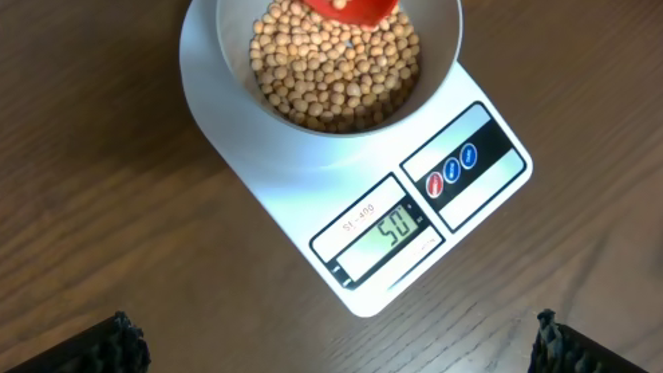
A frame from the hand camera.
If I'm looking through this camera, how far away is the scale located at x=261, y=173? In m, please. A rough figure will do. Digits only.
0.25
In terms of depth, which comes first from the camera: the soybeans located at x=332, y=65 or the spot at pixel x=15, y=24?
soybeans located at x=332, y=65
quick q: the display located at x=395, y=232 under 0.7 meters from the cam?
yes
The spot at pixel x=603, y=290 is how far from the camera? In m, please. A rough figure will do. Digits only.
0.28
